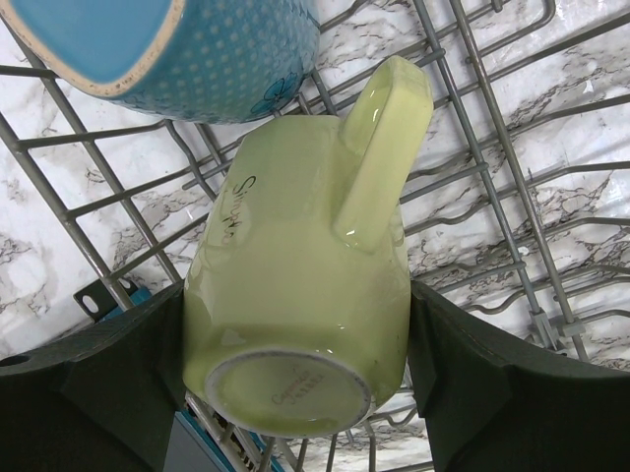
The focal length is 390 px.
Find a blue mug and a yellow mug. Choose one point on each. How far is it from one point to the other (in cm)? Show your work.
Blue mug: at (209, 61), depth ≈ 10.9 cm
Yellow mug: at (298, 295), depth ≈ 9.6 cm
Gap across the image ≈ 7.0 cm
Depth gap = 10.9 − 9.6 = 1.3 cm
Total distance = √(gap across the image² + depth gap²) = √(7.0² + 1.3²) = 7.1 cm
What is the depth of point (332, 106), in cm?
19.9
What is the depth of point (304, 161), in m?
0.117
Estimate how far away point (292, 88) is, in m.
0.169
